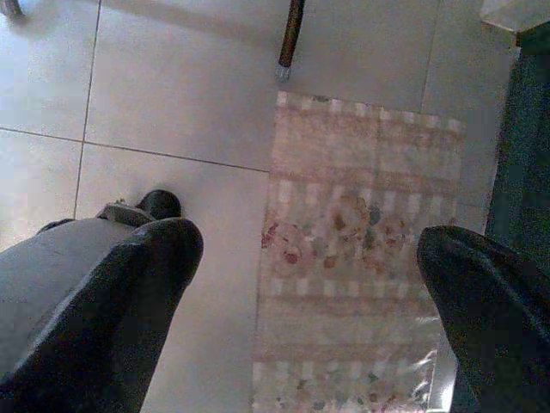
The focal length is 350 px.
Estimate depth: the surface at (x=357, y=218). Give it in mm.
661 millimeters
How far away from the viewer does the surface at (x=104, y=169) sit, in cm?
56.0 centimeters
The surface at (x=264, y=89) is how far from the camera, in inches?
23.6 inches
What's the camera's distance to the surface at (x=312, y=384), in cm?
67.7 centimeters
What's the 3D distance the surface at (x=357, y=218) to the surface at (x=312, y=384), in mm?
337 millimeters
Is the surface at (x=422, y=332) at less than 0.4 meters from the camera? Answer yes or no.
No
